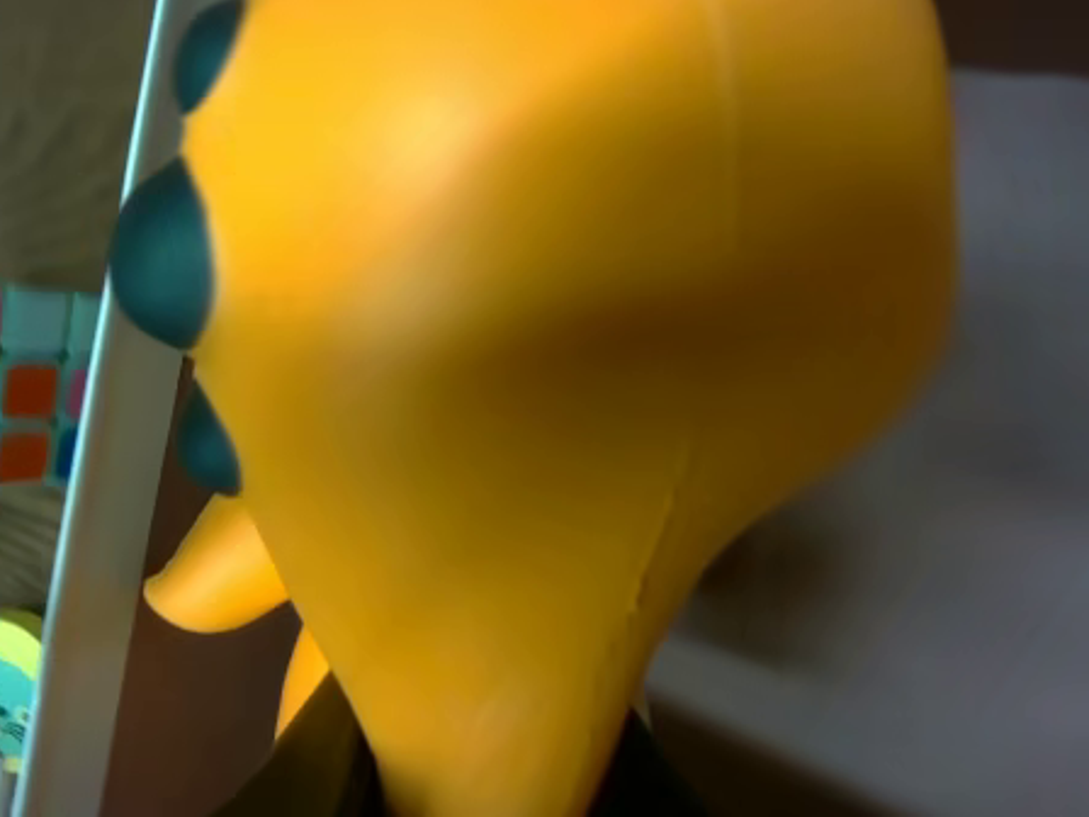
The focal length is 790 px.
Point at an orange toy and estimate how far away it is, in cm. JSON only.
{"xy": [535, 246], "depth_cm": 5.0}
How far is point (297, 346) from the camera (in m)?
0.053
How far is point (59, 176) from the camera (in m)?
0.258
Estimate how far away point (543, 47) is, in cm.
4.8
